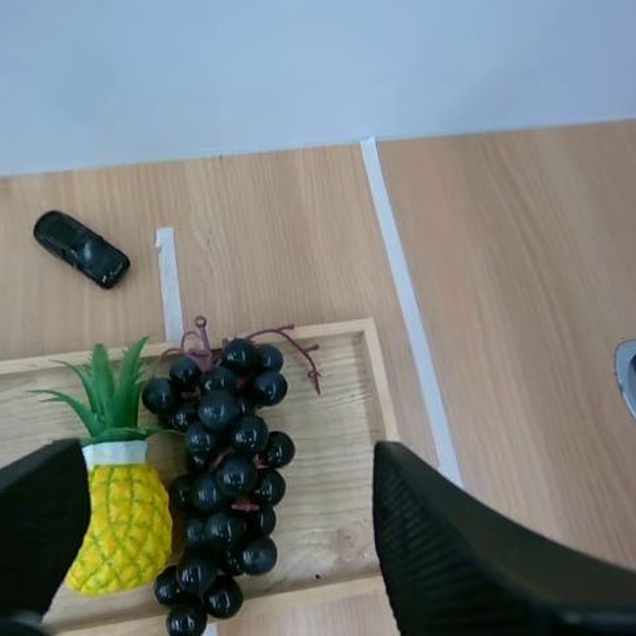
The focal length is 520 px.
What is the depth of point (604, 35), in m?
0.34
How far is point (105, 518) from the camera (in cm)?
24.9
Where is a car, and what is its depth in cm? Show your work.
Position in the image: (70, 241)
Edges: (39, 220), (122, 276)
Apparent span = √((122 - 39)² + (276 - 220)²) = 100 px
Physical span ≈ 6.8 cm
Depth = focal length × physical span / apparent span = 520 × 6.8 / 100 = 35.4 cm
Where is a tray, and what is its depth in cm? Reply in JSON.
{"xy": [0, 423], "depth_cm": 31.4}
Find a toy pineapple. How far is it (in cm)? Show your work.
Position in the image: (123, 550)
Edges: (90, 364), (126, 588)
Apparent span = √((126 - 90)² + (588 - 364)²) = 227 px
Physical span ≈ 11.3 cm
Depth = focal length × physical span / apparent span = 520 × 11.3 / 227 = 25.9 cm
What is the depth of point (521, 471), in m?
0.34
